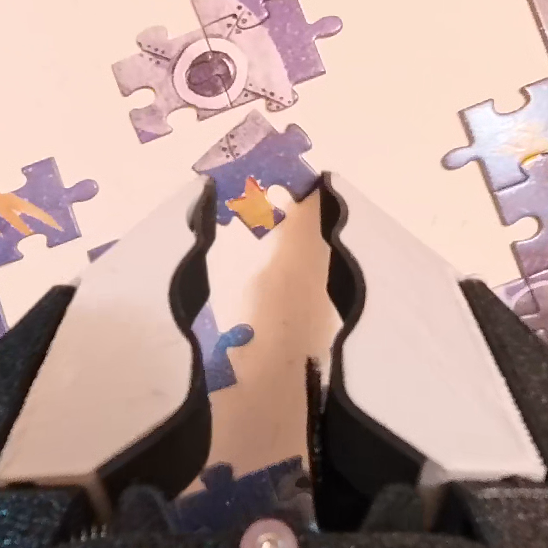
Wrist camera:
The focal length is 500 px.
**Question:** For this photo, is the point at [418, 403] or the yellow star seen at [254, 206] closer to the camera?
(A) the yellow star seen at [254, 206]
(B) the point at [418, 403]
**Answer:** B

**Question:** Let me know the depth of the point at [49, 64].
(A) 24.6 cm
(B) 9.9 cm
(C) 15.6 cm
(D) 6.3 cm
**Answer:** C

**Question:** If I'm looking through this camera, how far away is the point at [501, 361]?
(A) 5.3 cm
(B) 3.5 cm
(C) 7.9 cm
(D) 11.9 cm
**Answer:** C

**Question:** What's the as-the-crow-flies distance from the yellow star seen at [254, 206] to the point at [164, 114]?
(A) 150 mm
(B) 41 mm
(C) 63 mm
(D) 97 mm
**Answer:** B

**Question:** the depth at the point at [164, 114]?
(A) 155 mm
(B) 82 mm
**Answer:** A

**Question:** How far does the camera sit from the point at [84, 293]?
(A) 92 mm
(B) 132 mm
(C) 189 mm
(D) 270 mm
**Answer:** A

